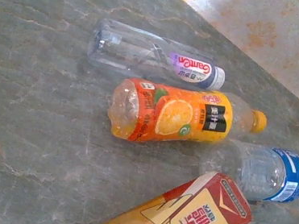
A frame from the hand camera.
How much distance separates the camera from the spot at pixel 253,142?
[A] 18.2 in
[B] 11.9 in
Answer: A
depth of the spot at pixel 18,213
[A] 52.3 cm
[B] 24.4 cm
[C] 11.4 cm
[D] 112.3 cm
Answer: B
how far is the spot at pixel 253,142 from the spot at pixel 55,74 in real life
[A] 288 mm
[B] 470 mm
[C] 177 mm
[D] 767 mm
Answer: A
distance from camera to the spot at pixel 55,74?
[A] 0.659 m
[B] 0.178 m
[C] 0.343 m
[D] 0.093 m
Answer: C
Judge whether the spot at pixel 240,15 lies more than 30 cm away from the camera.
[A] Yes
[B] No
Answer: A
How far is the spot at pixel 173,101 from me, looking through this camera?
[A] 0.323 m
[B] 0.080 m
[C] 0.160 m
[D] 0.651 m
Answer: A
